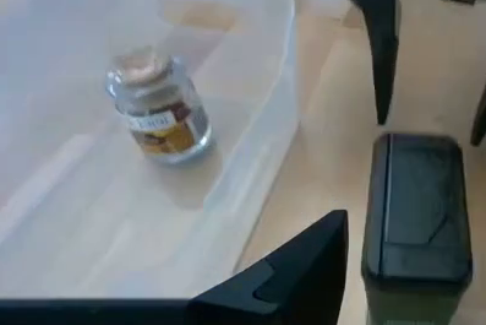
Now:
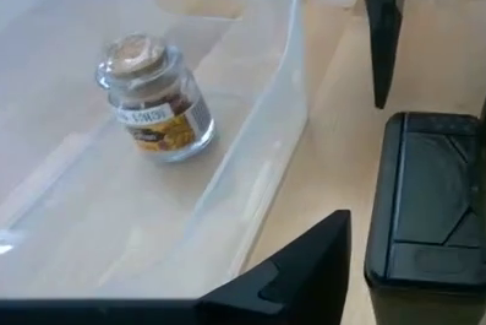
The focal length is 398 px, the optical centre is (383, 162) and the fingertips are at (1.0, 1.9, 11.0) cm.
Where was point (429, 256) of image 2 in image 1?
[414, 256]
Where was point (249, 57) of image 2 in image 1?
[244, 66]
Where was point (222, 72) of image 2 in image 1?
[218, 80]
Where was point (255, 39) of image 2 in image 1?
[252, 52]
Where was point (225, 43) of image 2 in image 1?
[221, 53]
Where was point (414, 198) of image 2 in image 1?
[400, 206]
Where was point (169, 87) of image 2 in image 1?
[172, 96]
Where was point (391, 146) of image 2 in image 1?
[379, 162]
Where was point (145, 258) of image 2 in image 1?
[147, 255]
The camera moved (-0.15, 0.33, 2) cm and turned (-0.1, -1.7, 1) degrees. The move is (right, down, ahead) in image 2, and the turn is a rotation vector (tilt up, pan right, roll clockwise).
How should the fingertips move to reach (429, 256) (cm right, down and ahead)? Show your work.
Match in image 1: (414, 256)
Lens distortion: too large to triangulate
Depth by eye ≈ 9.0 cm
Right of the camera = (x - centre x) × depth / focal length = (429 - 383) × 9.0 / 398 = 1.0 cm
Down from the camera = (y - centre y) × depth / focal length = (256 - 162) × 9.0 / 398 = 2.1 cm
From the fingertips = (right, down, depth) - fingertips = (1.0, 2.1, 9.0) - (1.0, 1.9, 11.0) = (0.0, 0.2, -2.0) cm
Between the fingers? yes
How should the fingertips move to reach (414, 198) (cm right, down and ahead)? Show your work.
Match in image 1: (400, 206)
Lens distortion: small
Corrected for the turn = (400, 206) rotated by (0.1, 1.7, -1) degrees = (413, 205)
Disparity in y = 205 - 198 = 7 px, too small to triangulate
Depth by eye ≈ 10.0 cm
Right of the camera = (x - centre x) × depth / focal length = (414 - 383) × 10.0 / 398 = 0.8 cm
Down from the camera = (y - centre y) × depth / focal length = (198 - 162) × 10.0 / 398 = 0.9 cm
From the fingertips = (right, down, depth) - fingertips = (0.8, 0.9, 10.0) - (1.0, 1.9, 11.0) = (-0.2, -1.0, -1.0) cm
Between the fingers? maybe
